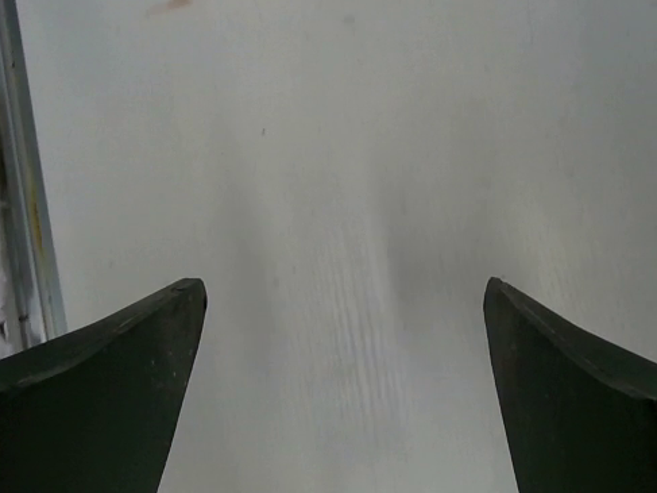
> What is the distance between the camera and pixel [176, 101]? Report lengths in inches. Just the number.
12.1
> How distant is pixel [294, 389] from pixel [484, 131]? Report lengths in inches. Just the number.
6.5
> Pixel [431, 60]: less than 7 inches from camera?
No.
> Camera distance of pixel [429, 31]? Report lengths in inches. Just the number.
10.5
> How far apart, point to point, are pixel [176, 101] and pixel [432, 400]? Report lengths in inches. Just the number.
8.5
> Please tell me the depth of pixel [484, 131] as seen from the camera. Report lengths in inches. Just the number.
10.2
